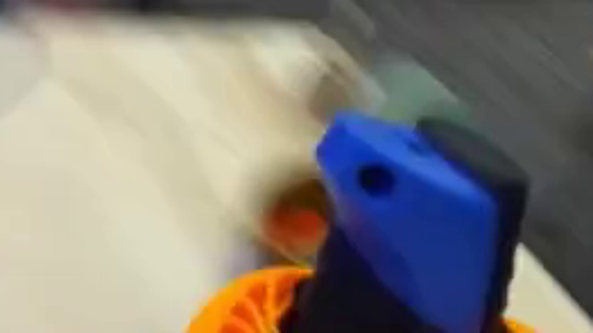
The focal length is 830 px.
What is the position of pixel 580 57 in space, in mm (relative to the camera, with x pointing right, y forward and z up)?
(1393, 4016, 535)

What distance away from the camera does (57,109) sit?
0.77 m

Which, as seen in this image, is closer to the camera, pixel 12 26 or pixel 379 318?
pixel 379 318

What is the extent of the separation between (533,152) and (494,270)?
9.736 feet

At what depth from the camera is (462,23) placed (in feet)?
12.99

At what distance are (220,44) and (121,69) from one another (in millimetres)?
142

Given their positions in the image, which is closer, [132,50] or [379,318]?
[379,318]

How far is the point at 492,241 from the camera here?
15.3 centimetres

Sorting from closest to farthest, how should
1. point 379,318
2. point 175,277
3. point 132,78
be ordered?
1. point 379,318
2. point 175,277
3. point 132,78

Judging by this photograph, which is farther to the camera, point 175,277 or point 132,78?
point 132,78

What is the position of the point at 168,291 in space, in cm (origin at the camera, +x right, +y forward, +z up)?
(-9.2, 60.6, -9.1)

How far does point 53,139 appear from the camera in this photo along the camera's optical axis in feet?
2.40

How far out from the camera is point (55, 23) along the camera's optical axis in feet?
2.98

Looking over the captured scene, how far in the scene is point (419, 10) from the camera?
3938mm

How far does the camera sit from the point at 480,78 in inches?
136.22

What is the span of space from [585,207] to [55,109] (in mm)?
2326

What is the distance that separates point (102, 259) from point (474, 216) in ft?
1.64

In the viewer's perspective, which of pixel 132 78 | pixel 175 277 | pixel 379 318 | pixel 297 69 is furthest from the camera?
pixel 297 69

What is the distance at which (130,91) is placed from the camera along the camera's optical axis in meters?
0.83

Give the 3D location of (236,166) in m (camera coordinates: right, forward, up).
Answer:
(-0.054, 0.773, -0.001)

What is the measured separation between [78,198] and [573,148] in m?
2.76

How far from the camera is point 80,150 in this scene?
0.73 meters
